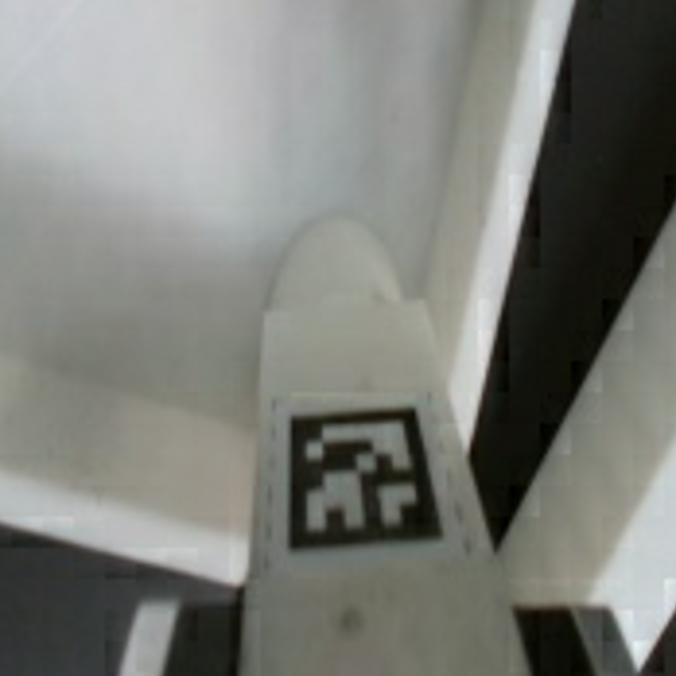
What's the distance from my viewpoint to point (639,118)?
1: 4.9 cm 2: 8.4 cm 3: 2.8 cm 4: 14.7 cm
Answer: 4: 14.7 cm
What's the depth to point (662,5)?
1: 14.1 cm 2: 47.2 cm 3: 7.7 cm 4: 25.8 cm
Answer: 1: 14.1 cm
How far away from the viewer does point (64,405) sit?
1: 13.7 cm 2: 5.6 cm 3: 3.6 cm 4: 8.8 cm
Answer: 1: 13.7 cm
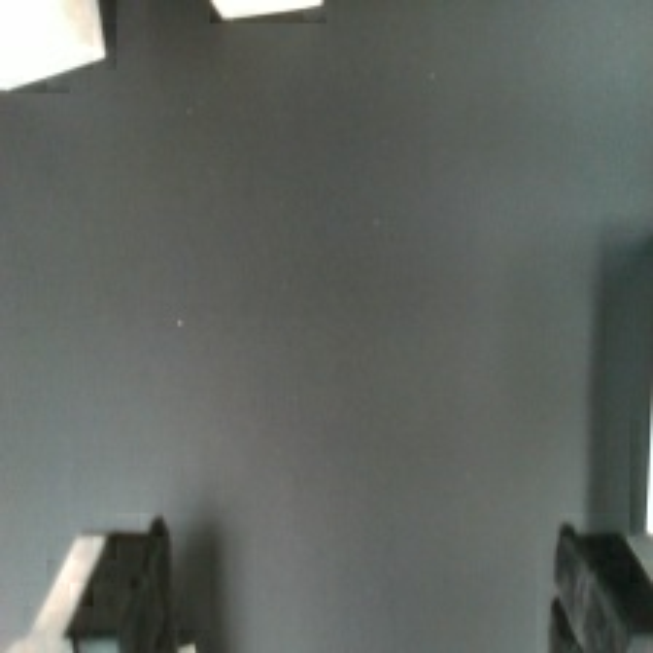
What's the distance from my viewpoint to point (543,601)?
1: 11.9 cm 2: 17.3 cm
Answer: 2: 17.3 cm
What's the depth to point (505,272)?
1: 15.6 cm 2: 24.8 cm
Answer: 1: 15.6 cm
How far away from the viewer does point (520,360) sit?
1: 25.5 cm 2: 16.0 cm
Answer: 2: 16.0 cm
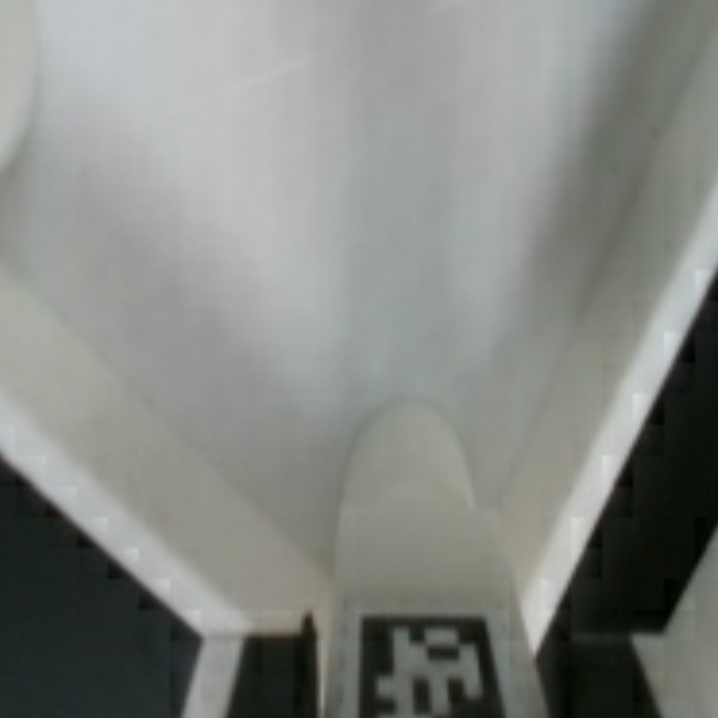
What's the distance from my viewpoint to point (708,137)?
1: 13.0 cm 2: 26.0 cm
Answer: 1: 13.0 cm
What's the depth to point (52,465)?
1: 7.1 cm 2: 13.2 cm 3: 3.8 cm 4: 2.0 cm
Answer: 2: 13.2 cm
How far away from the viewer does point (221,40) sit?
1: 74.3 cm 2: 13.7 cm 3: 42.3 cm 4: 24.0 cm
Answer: 2: 13.7 cm
